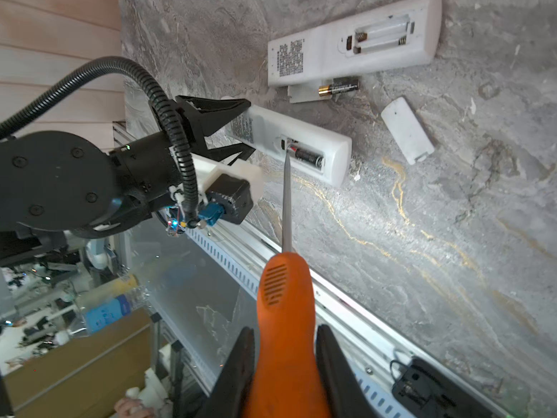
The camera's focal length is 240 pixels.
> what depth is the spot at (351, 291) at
About 322 mm.
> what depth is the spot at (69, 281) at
About 1125 mm.
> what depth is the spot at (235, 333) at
About 519 mm.
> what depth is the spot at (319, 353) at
About 83 mm.
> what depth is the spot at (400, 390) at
About 302 mm.
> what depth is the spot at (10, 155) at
About 142 mm.
